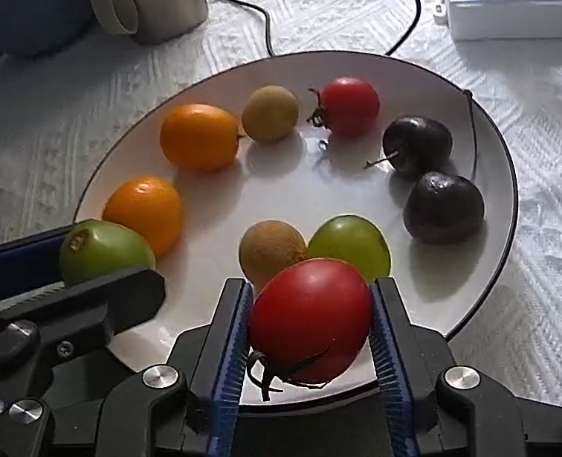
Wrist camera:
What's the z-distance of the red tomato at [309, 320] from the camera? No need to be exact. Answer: Approx. 11 centimetres.
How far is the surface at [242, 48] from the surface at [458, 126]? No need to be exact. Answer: Approx. 18 centimetres.
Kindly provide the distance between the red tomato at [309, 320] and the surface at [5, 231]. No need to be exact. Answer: Approx. 22 centimetres.
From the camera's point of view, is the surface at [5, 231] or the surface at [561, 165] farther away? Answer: The surface at [5, 231].
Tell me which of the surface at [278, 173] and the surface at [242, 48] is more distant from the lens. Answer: The surface at [242, 48].
